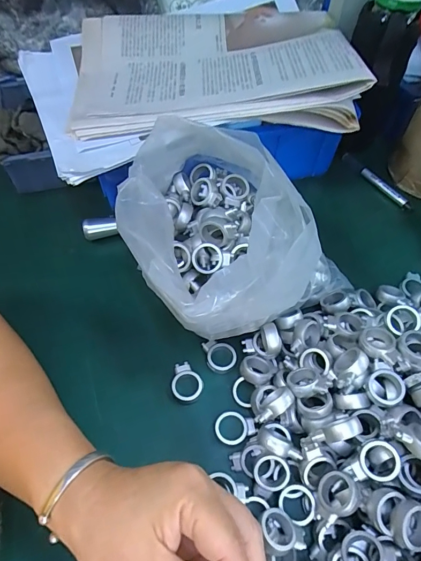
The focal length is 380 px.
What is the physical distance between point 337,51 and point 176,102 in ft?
0.524

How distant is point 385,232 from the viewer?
1.394ft

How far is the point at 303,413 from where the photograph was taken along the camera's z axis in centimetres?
28.1

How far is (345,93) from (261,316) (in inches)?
8.63

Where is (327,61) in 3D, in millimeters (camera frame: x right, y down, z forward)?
(109, -204, 354)

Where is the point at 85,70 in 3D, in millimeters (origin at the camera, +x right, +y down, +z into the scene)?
(-133, -223, 409)

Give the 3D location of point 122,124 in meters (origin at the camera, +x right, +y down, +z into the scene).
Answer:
(-0.082, -0.146, 0.357)

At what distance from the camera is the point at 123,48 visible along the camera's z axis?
0.406 metres

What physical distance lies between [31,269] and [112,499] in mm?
266

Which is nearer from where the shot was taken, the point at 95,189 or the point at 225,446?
the point at 225,446

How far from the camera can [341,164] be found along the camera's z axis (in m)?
0.465

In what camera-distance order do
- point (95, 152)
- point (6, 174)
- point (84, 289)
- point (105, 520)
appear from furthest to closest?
point (6, 174), point (84, 289), point (95, 152), point (105, 520)

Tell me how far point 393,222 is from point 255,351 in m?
0.239

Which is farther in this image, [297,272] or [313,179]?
[313,179]

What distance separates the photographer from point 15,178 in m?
0.434

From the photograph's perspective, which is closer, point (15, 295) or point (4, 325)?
point (4, 325)

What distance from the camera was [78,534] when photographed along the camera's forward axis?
0.196 m

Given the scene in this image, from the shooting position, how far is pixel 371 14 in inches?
15.10

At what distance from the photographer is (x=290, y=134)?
39.4 centimetres

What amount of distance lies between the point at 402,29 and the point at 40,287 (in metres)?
0.430

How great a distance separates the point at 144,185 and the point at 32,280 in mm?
175

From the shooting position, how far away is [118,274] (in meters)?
0.397

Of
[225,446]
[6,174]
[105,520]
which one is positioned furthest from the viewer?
[6,174]
